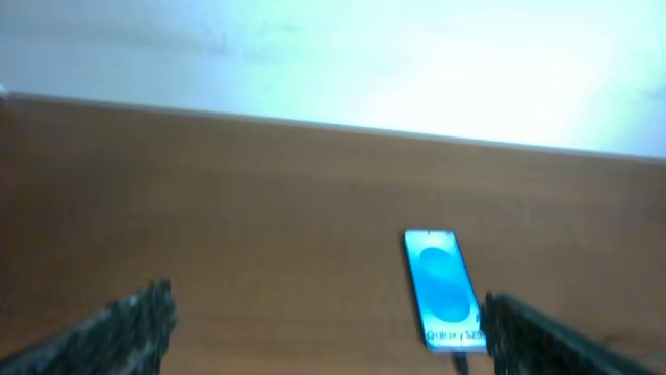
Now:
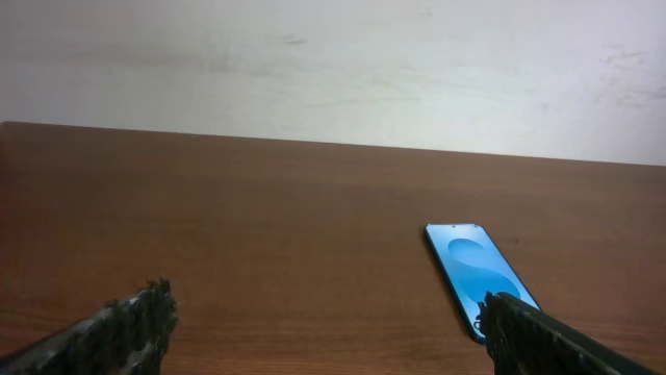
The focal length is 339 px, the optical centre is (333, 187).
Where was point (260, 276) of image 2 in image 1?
[258, 282]
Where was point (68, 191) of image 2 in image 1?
[86, 185]
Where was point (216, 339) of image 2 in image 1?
[224, 341]
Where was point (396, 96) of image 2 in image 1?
[394, 84]
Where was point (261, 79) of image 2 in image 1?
[259, 63]
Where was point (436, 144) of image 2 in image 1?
[430, 129]
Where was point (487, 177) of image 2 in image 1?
[472, 171]
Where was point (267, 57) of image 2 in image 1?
[265, 43]
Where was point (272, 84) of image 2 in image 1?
[270, 69]
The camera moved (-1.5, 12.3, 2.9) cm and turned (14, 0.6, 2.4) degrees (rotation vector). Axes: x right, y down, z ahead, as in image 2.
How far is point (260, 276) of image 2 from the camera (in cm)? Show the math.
In image 1: (258, 282)
Lens distortion: small
Without the rotation = (258, 282) rotated by (-14, -0.6, -2.4) degrees = (252, 384)
Disparity in y = 384 - 276 = 108 px
Pixels from centre = 384 - 187 = 197 px
Depth = (focal length * move down - pixels from centre * move ahead) / disparity = (339 * 12.3 - 197 * 2.9) / 108 = (4169.7 - 571.3) / 108 = 3598.4 / 108 = 33.3 cm
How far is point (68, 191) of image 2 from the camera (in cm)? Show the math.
In image 1: (86, 185)
Lens distortion: small
Without the rotation = (86, 185) rotated by (-14, -0.6, -2.4) degrees = (74, 281)
Disparity in y = 281 - 191 = 90 px
Pixels from centre = 281 - 187 = 94 px
Depth = (focal length * move down - pixels from centre * move ahead) / disparity = (339 * 12.3 - 94 * 2.9) / 90 = (4169.7 - 272.6) / 90 = 3897.1 / 90 = 43.3 cm
